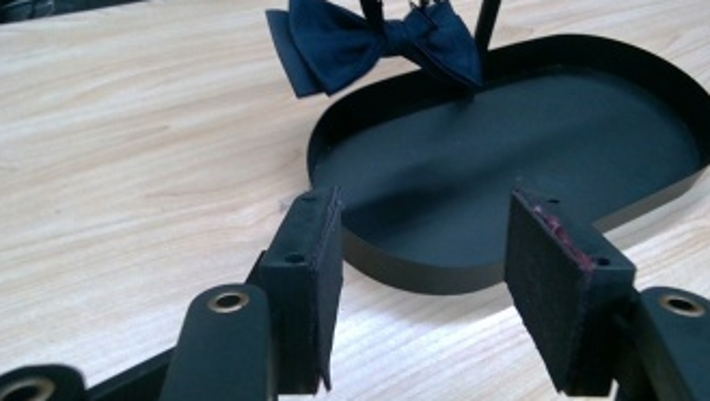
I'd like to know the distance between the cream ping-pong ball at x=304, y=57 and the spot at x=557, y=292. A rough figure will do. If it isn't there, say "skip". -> skip
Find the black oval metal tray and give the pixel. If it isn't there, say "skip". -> x=613, y=143
